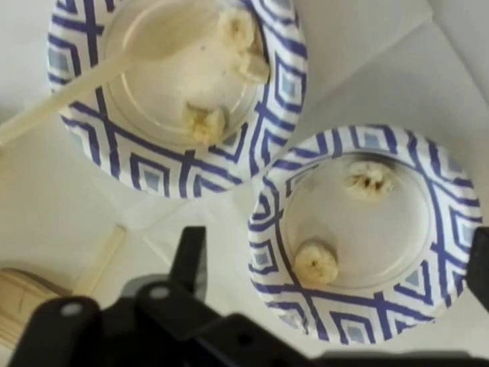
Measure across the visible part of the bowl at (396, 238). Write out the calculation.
Actual size: about 13.7 cm
Edges: (333, 342), (390, 125)
Apparent size = sqrt((390 - 333)^2 + (342 - 125)^2) = 224 px
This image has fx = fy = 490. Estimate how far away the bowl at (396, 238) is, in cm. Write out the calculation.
Depth = focal length * actual size / apparent size = 490 * 13.7 / 224 = 30.0 cm
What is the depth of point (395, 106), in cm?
31.0
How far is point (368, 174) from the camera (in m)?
0.299
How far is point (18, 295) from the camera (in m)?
0.372
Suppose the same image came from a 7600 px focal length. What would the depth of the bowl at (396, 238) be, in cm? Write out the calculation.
Depth = focal length * actual size / apparent size = 7600 * 13.7 / 224 = 464.8 cm
